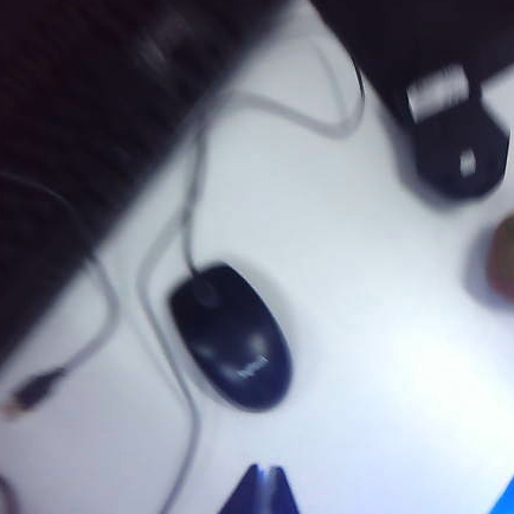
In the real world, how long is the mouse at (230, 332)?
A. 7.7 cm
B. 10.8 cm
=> B. 10.8 cm
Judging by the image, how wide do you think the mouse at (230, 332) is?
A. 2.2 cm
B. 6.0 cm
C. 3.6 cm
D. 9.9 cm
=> B. 6.0 cm
